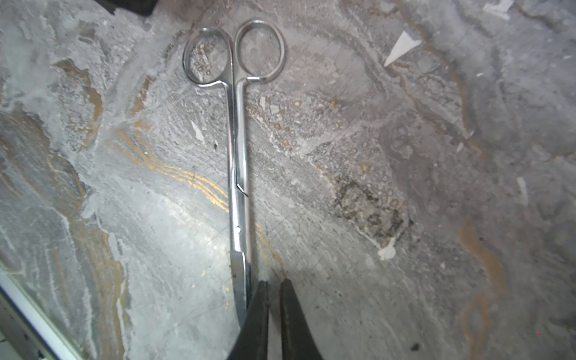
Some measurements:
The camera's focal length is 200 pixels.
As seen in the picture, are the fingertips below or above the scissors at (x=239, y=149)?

below

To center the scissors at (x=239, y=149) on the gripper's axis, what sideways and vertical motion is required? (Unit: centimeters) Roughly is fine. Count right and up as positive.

(-2, 5)

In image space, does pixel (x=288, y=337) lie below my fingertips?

yes

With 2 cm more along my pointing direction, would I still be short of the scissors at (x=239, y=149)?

yes

